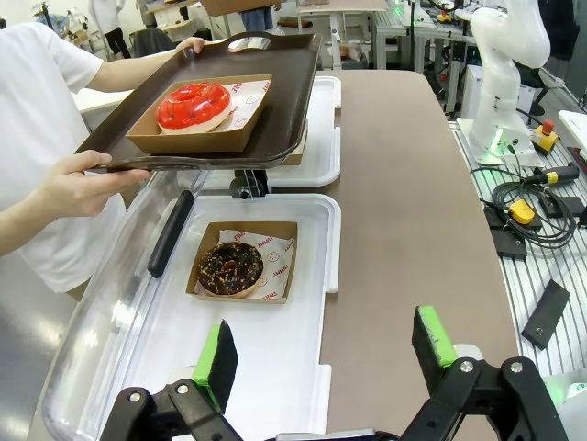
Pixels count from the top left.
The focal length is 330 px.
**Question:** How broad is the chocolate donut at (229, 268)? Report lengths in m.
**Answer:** 0.090 m

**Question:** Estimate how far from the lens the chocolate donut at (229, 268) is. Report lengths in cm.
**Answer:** 45.0 cm

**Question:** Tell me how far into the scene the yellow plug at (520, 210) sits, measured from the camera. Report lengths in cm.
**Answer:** 63.2 cm

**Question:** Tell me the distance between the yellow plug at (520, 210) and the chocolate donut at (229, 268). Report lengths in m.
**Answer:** 0.641 m

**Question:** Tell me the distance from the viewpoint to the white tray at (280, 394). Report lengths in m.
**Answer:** 0.353 m

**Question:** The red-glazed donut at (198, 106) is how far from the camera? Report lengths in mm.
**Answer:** 340 mm

